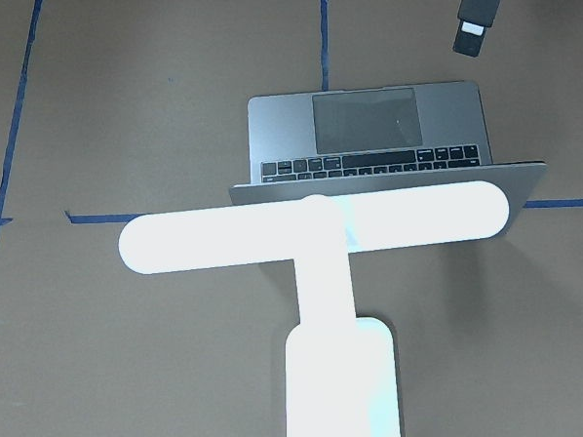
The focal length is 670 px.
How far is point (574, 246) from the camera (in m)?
0.830
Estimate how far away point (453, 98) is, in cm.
89.2
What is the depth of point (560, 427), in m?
0.749
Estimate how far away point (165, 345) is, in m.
0.760
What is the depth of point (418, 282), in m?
0.806
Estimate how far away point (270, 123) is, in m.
0.872
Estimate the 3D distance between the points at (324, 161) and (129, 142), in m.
0.251
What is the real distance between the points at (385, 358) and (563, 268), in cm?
24.3
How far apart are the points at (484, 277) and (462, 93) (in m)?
0.244
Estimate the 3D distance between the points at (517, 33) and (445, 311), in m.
0.407
